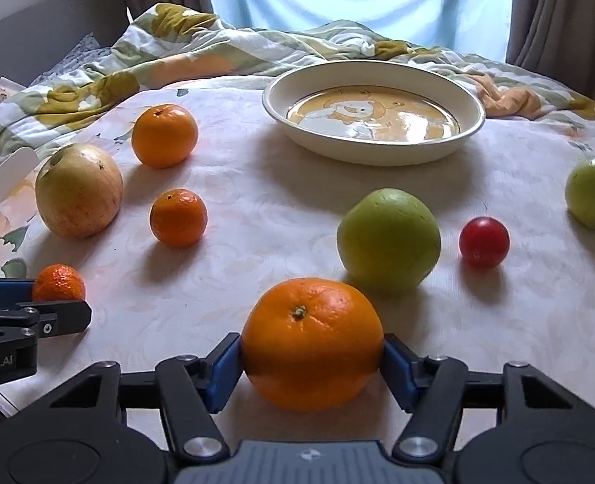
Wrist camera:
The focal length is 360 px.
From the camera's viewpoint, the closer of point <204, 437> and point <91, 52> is point <204, 437>.
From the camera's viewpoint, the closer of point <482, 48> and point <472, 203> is point <472, 203>.
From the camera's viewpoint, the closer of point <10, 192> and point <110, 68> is point <10, 192>.
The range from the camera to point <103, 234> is 24.2 cm.
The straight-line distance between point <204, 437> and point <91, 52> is 156.1 cm.
